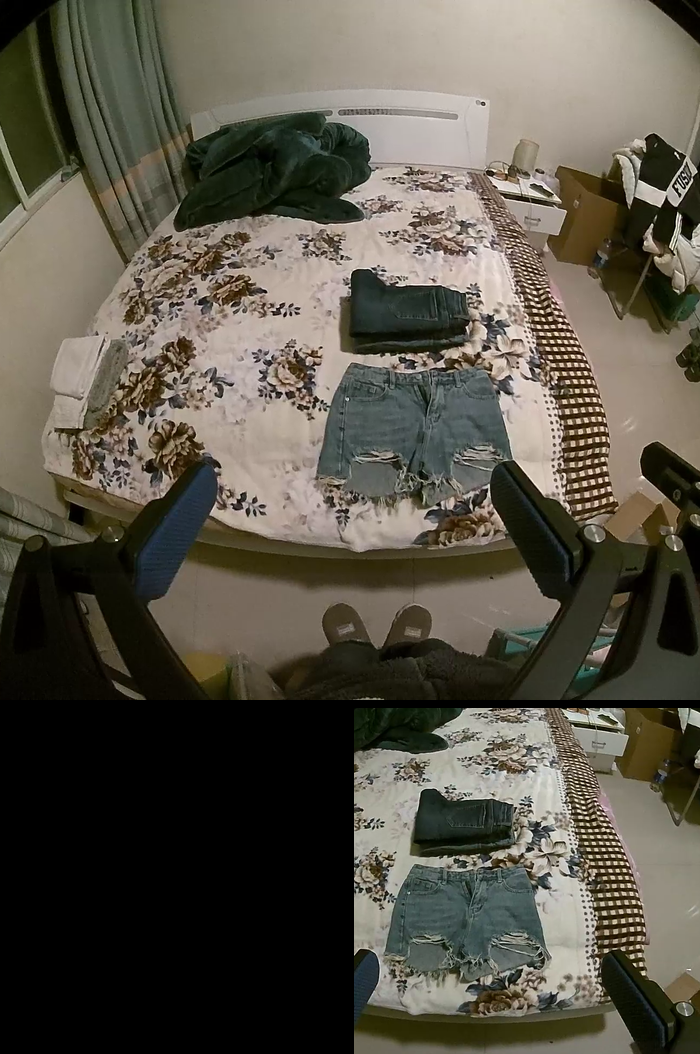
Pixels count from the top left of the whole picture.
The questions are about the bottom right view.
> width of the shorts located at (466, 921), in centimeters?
About 45.0 cm
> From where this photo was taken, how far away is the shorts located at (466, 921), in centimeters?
About 75.7 cm
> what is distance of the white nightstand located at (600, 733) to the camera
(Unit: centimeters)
About 158.1 cm
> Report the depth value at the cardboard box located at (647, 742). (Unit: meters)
About 1.614 m
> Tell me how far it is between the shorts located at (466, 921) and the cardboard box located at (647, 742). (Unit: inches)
About 76.4 in
